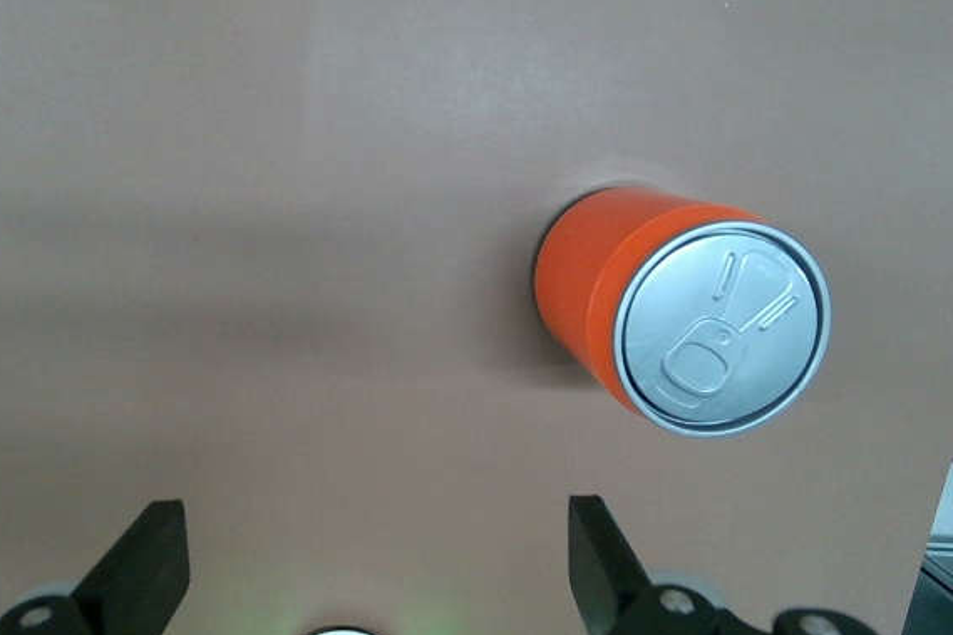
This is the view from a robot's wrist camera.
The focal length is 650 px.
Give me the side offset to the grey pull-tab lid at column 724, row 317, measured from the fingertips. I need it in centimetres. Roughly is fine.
right 23
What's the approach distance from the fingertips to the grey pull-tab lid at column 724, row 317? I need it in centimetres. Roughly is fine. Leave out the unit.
30
